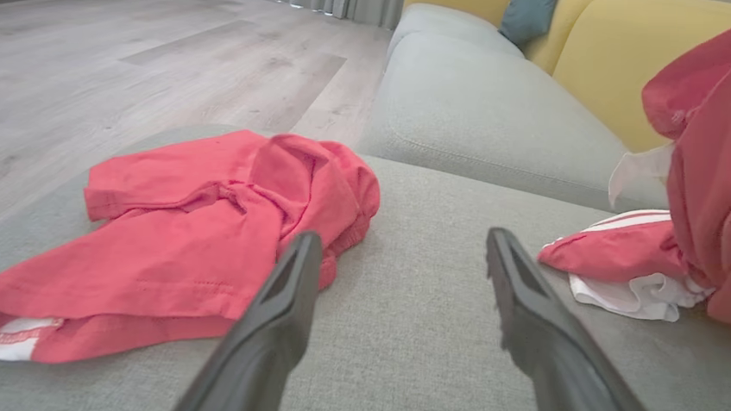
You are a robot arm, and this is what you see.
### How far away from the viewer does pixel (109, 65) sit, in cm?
around 155 centimeters

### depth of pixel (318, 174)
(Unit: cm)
around 28 centimeters

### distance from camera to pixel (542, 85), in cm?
around 113 centimeters

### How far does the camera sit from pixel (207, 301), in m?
around 0.23 meters

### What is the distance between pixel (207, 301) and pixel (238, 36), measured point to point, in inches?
around 92 inches

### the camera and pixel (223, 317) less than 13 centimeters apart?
no

